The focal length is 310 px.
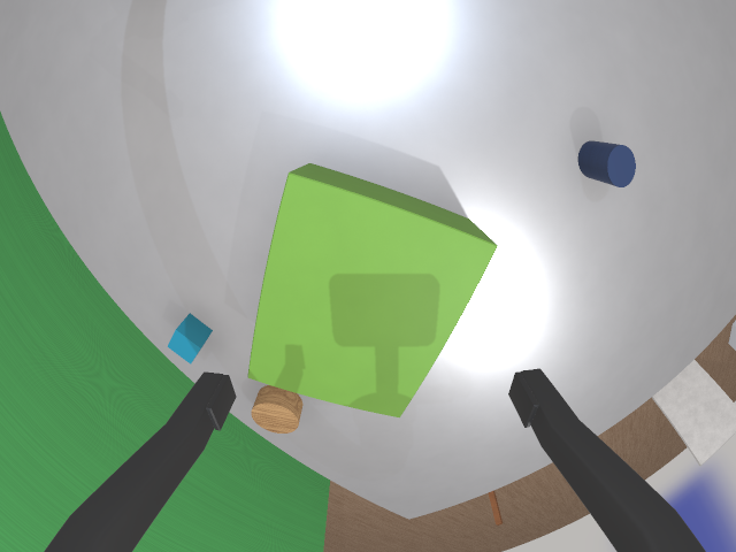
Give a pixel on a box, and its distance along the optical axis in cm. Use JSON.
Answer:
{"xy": [361, 290], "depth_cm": 20.3}

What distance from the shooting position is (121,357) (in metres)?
0.46

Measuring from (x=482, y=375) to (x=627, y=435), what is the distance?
2436 millimetres

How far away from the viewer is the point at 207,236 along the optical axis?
0.26 meters

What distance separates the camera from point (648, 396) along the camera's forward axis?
37.0 centimetres

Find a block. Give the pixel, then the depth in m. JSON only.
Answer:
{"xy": [189, 338], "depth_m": 0.272}

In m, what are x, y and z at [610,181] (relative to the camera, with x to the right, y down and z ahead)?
(0.195, -0.076, 0.191)

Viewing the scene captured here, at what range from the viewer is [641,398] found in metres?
0.37

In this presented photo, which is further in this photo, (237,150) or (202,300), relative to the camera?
(202,300)

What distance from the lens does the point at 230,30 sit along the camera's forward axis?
181 millimetres

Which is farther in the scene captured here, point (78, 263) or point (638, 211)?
point (78, 263)

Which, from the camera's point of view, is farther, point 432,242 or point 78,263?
point 78,263

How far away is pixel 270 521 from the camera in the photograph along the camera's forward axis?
0.51 m

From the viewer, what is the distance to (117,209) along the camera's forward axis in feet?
0.80

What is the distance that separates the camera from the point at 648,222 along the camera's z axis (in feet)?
0.80

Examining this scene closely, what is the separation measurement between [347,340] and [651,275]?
1.199 ft

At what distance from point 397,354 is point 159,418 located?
53.2cm

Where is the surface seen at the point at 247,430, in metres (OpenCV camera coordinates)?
(-0.284, 0.365, 0.639)

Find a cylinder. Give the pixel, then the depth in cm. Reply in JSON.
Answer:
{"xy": [607, 162], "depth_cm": 18.3}

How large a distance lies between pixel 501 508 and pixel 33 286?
298.4 centimetres
